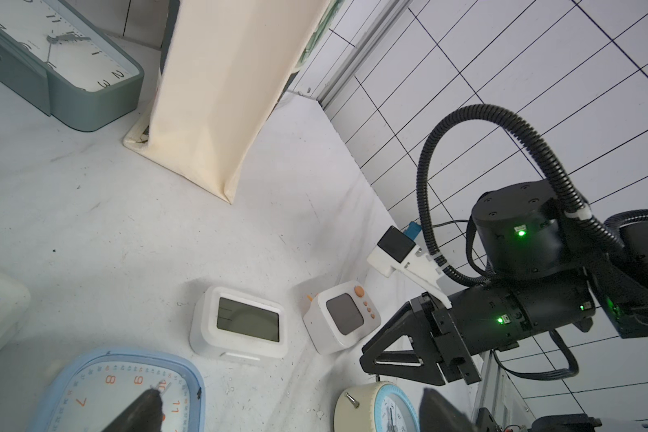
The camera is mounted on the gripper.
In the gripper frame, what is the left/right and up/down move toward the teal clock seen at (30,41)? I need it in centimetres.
left by 22.3 centimetres; up by 12.8 centimetres
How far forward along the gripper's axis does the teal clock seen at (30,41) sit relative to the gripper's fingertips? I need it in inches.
9.0 inches
